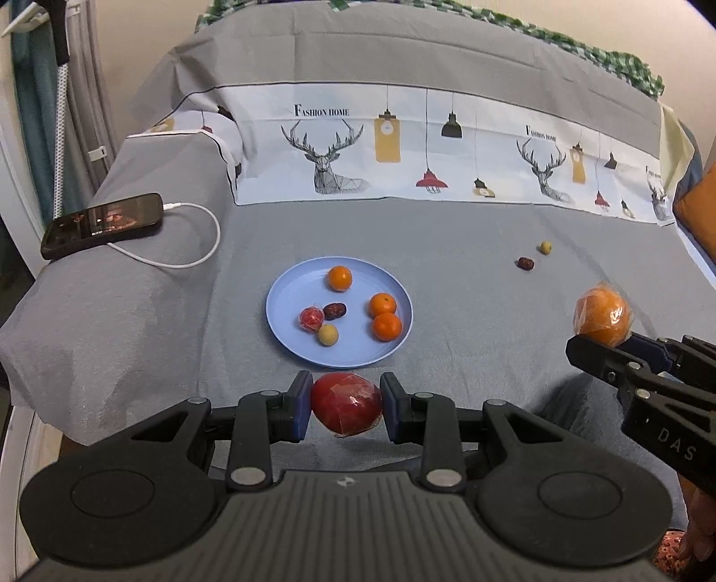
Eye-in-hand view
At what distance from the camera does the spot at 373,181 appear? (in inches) 29.0
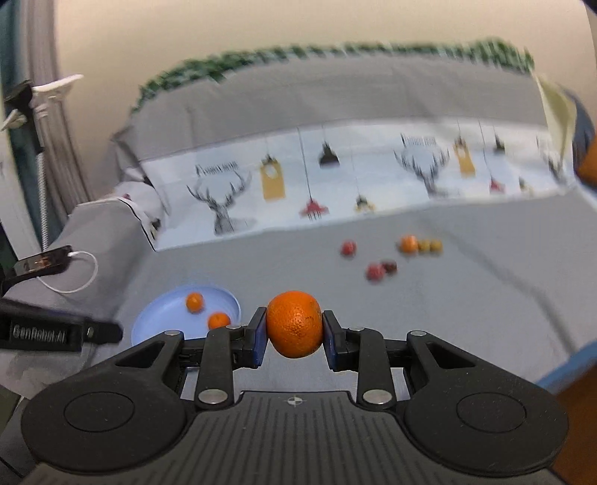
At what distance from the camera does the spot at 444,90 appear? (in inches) 27.7
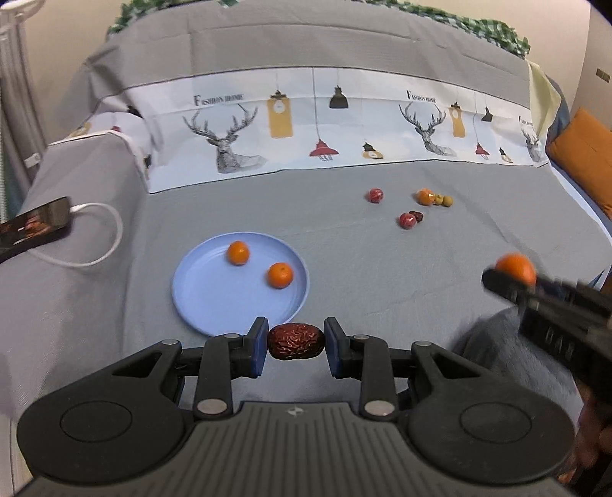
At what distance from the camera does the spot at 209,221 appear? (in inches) 21.0
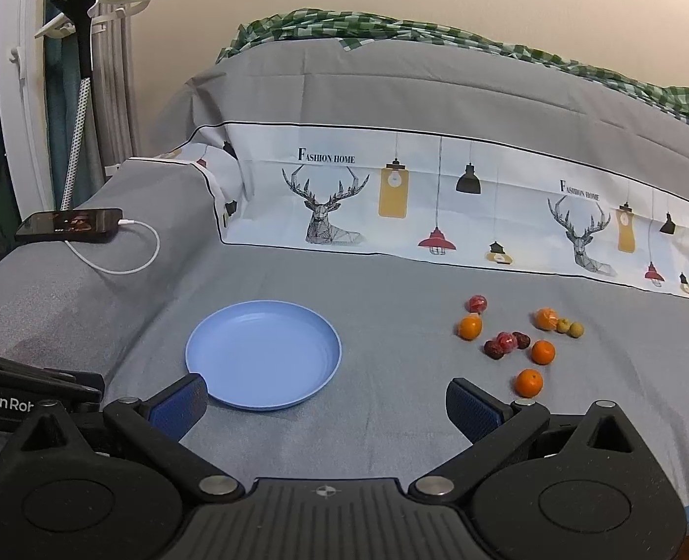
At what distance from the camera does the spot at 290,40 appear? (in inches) 30.0
